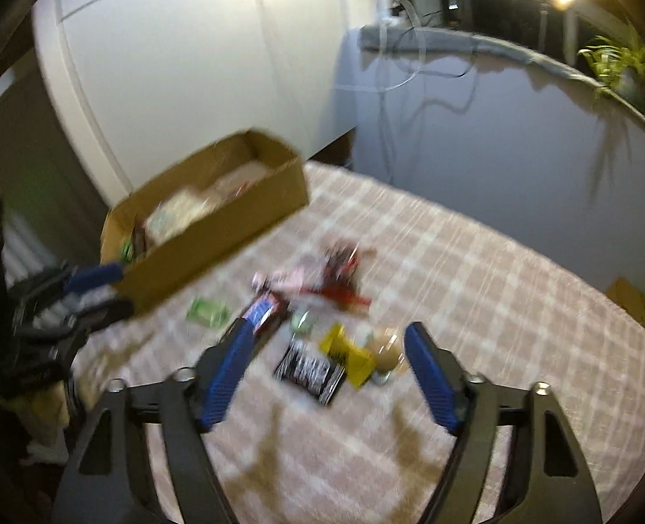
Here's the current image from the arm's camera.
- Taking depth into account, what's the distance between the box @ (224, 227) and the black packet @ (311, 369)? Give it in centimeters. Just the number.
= 16.2
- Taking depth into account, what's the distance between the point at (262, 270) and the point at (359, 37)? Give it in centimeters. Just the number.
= 64.0
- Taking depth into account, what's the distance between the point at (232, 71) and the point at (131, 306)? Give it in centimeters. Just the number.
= 42.9
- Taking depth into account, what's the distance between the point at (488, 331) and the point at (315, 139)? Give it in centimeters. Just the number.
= 59.8
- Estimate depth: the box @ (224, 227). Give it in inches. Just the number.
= 9.7
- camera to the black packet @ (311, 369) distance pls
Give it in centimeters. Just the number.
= 17.8
